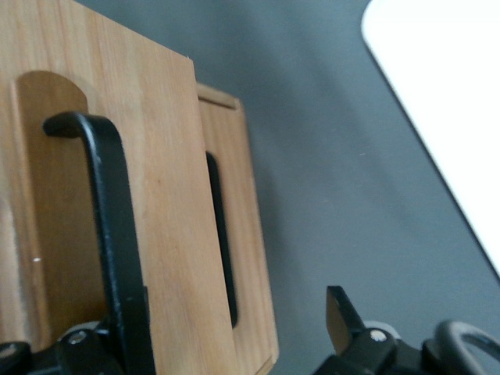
Question: whats the distance to the wooden rail at (47,219) from the gripper fingers
Report lengths in centimetres. A rough figure will do.
Answer: I'd put it at 9 centimeters.

Question: How far away from the fingertips is the handle at (109,234) (centimetres)? A rough figure will do.
Answer: About 7 centimeters straight-line.

